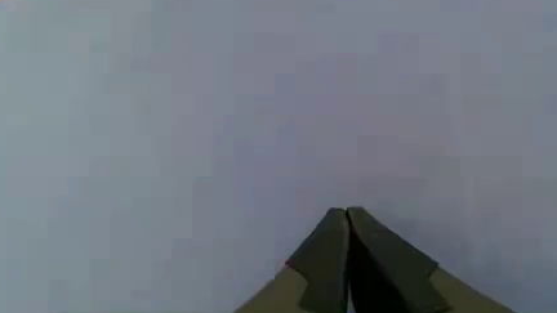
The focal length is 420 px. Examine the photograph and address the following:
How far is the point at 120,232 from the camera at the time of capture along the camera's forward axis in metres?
0.131

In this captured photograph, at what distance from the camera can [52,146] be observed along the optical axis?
0.476 feet

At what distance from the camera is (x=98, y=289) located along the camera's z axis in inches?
5.08

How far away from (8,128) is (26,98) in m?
0.012

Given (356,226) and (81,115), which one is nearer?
(356,226)

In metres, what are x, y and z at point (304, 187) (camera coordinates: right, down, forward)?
(0.007, 0.008, 0.111)

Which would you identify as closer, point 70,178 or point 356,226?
point 356,226

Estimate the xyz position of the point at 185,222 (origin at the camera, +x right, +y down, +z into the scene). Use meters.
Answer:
(-0.027, 0.019, 0.124)

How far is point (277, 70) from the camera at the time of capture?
0.119 meters

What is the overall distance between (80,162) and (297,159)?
0.073 m

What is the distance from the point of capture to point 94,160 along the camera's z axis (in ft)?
0.454

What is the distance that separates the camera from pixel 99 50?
14.4 cm

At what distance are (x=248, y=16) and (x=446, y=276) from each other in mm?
91

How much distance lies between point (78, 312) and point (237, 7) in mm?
103

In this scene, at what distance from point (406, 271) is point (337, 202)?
38 millimetres

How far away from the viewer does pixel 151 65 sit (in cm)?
13.6

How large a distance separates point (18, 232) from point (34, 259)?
1.1cm

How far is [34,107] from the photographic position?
0.491ft

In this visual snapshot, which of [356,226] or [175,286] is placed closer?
[356,226]

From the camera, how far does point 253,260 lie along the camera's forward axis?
11.4 centimetres

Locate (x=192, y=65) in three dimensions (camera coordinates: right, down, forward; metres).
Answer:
(-0.026, -0.028, 0.130)
